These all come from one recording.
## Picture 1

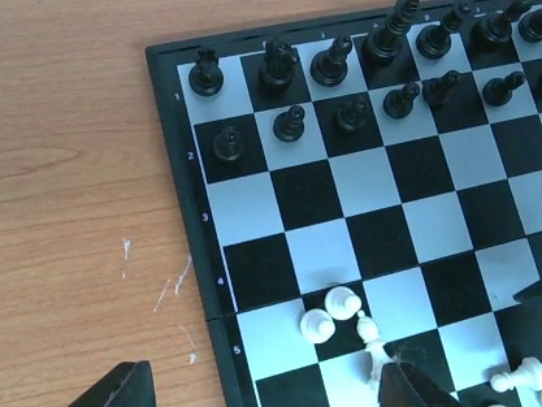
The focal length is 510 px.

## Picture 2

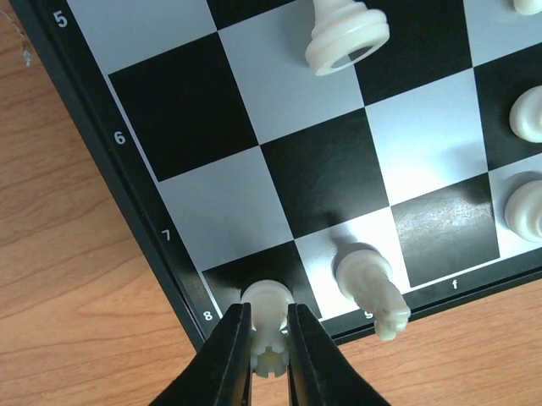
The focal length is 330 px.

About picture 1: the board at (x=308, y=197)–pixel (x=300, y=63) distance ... 7.3 centimeters
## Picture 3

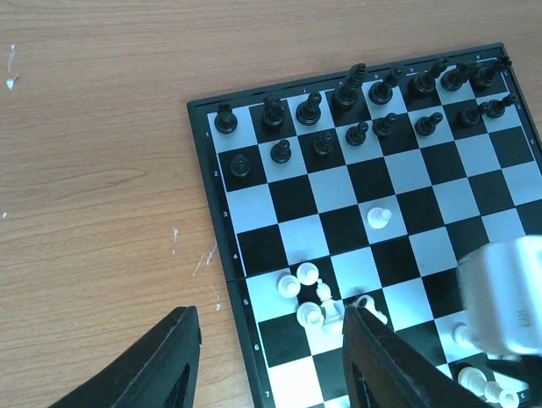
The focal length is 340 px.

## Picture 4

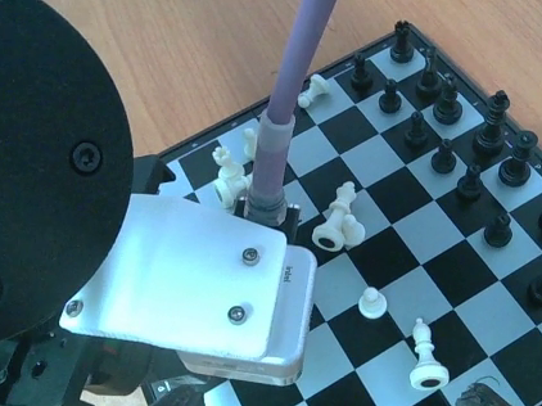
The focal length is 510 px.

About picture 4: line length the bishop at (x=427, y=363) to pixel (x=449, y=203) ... 10.4 centimeters
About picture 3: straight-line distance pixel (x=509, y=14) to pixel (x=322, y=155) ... 24.3 centimeters
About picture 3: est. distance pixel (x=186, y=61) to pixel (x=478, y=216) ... 27.2 centimeters
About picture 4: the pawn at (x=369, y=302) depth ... 26.7 centimeters
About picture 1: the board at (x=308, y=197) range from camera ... 25.7 centimeters
